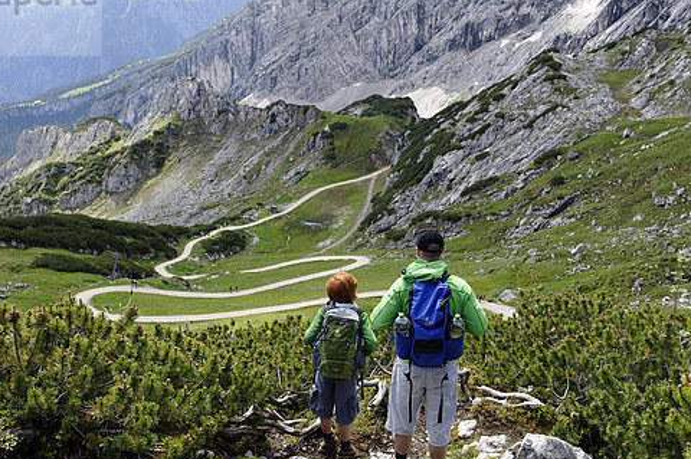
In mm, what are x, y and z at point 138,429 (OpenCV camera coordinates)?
(-2908, 2815, 5623)

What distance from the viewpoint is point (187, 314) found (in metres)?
42.7

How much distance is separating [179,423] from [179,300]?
156 feet

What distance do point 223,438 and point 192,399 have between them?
222 cm

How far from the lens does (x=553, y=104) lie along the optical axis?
81.7 m

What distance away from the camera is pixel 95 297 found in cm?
4387

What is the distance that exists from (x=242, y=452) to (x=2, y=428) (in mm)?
4640

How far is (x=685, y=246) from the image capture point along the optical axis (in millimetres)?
31896

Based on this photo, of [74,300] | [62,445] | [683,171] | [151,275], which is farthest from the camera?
[151,275]

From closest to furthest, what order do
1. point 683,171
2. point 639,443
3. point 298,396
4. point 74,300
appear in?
point 639,443
point 74,300
point 298,396
point 683,171

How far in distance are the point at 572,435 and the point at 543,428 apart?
1875 millimetres

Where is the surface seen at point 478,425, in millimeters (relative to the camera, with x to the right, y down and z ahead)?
(3360, 5002, 10818)

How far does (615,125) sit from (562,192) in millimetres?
22442

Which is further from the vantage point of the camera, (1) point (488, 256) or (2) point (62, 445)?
(1) point (488, 256)

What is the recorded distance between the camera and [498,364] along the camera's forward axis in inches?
475

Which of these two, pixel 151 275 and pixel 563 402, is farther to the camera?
pixel 151 275

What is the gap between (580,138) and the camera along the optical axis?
6993 cm

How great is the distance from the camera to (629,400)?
26.2 ft

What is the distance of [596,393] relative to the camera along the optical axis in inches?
342

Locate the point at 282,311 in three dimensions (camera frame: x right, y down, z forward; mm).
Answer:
(-6483, 8425, 42154)

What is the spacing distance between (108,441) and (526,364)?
9.80m

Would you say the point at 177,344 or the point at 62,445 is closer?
the point at 62,445

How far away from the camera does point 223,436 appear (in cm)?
842
